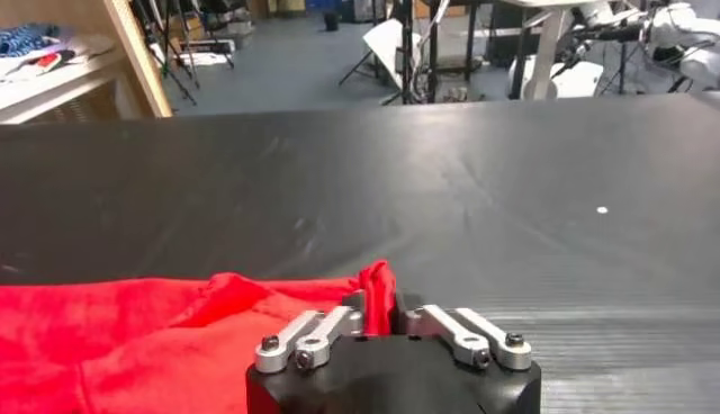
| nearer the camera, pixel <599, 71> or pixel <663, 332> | pixel <663, 332> |
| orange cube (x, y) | orange cube not visible |
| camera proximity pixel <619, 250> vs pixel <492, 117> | pixel <619, 250> |
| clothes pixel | <136, 339> |
